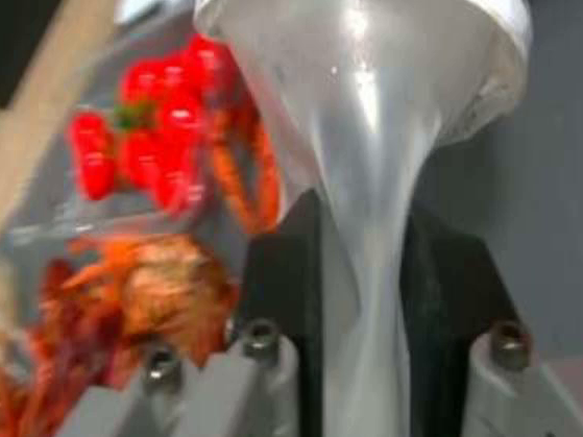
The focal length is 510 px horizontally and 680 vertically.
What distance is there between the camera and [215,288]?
230 millimetres

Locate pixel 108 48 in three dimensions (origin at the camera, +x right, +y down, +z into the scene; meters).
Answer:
(-0.151, -0.106, 0.422)

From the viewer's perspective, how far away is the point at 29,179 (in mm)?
474

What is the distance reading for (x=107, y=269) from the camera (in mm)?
283

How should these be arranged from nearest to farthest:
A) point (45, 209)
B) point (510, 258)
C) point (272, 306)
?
point (272, 306)
point (510, 258)
point (45, 209)

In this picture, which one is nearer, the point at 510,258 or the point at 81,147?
the point at 510,258

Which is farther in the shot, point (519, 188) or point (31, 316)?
point (31, 316)

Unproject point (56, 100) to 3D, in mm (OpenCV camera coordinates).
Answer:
(-220, -83, 482)

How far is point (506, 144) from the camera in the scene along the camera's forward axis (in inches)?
6.90

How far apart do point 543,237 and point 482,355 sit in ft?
0.298

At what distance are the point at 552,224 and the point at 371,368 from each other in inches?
3.34

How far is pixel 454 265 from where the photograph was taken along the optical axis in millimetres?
102

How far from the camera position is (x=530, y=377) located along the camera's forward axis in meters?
0.076

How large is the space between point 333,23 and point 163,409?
7.2 cm

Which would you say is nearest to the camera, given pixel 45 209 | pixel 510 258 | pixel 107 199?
pixel 510 258

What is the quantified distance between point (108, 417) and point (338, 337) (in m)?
0.054

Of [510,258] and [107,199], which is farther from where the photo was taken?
[107,199]

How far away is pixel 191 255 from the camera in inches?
9.58

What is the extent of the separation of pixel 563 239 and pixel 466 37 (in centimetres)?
7.2

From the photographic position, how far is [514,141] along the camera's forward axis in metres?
0.174

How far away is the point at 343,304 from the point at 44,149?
0.431 m

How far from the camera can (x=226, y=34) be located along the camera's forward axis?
0.129m

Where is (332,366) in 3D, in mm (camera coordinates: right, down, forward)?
(9, 25, 114)
